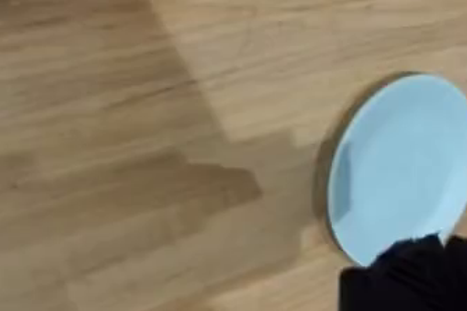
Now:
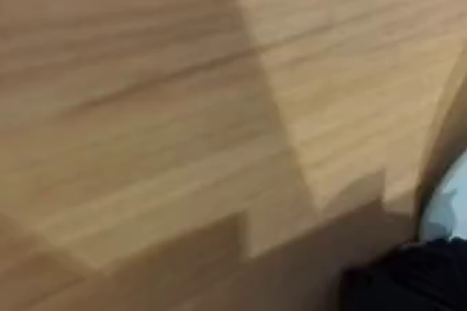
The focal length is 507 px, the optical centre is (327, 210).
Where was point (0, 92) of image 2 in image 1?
[83, 105]
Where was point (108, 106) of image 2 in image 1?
[124, 111]
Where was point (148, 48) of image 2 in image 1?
[138, 88]
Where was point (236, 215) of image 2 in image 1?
[198, 167]
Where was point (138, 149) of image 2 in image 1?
[139, 129]
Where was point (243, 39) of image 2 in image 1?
[185, 82]
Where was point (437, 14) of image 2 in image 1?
[324, 62]
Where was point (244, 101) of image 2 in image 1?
[192, 110]
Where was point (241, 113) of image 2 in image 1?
[191, 116]
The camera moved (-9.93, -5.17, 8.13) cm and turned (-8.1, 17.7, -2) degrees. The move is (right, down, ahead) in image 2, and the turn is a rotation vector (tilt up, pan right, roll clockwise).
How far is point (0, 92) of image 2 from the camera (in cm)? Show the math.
Match in image 1: (83, 105)
Lens distortion: small
Corrected for the turn = (83, 105) rotated by (8.1, -17.7, 2) degrees = (-166, -24)
Shift in x = -166 − 0 = -166 px
Pixels from centre = -166 − 327 = -493 px
Depth = (focal length × move right − pixels from centre × move ahead) / shift = (507 × (-9.93) − (-493) × 8.13) / (-166) = (-5034.51 − (-4008.09)) / (-166) = -1026.42 / (-166) = 6.2 cm
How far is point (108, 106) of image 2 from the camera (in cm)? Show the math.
Match in image 1: (124, 111)
Lens distortion: small
Corrected for the turn = (124, 111) rotated by (8.1, -17.7, 2) degrees = (-101, -8)
Shift in x = -101 − 108 = -209 px
Pixels from centre = -101 − 327 = -428 px
Depth = (focal length × move right − pixels from centre × move ahead) / shift = (507 × (-9.93) − (-428) × 8.13) / (-209) = (-5034.51 − (-3479.64)) / (-209) = -1554.87 / (-209) = 7.4 cm
